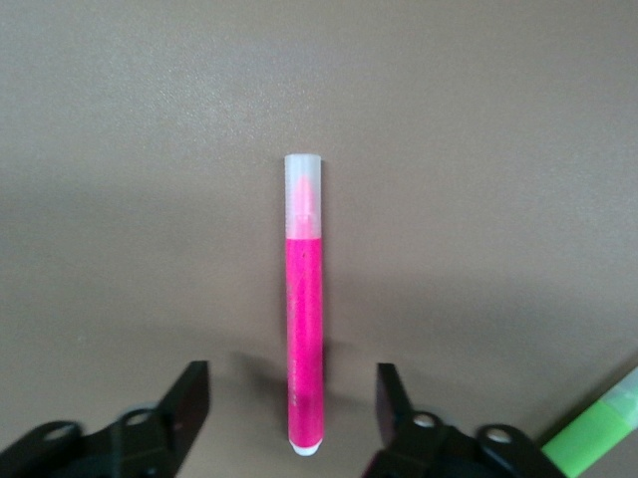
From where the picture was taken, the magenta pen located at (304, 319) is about 16.6 cm away.
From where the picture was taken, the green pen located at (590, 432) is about 16.4 cm away.
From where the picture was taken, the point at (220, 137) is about 17.2 cm away.
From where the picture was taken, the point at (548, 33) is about 16.0 cm away.
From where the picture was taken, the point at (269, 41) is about 16.7 cm away.
